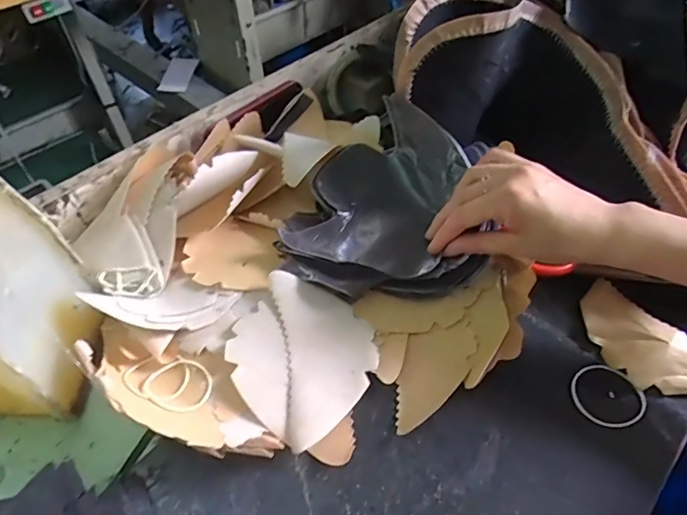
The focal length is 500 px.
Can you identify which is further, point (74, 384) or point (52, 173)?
point (52, 173)

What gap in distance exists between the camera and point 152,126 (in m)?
1.79

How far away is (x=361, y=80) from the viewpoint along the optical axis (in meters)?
0.62

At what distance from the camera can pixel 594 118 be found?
47.4cm

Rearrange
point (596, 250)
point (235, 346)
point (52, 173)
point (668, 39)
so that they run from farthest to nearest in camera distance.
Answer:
point (52, 173) > point (668, 39) > point (235, 346) > point (596, 250)

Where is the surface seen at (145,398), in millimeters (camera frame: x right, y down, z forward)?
(-146, 105, 376)

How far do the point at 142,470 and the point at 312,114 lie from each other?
0.37m

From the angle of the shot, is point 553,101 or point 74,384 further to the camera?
point 553,101

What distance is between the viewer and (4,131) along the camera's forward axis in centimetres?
147.9

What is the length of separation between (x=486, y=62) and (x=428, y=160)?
0.364 ft

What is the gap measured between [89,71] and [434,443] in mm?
1511

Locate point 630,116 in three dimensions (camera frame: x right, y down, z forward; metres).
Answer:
(0.259, -0.127, 0.440)

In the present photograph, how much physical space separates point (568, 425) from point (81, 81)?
163.1cm

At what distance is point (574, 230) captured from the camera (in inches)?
14.09

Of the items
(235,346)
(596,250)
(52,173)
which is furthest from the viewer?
(52,173)

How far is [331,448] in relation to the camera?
367 millimetres

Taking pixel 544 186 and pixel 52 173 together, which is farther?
pixel 52 173

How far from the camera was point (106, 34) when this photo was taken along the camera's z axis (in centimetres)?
173.3

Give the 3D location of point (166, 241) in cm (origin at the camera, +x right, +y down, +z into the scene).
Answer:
(-16.1, -1.5, 46.2)

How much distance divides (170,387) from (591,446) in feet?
1.08

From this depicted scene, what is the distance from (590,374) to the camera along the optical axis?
409 mm

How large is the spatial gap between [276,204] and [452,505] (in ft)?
1.06

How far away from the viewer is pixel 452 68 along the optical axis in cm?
45.3
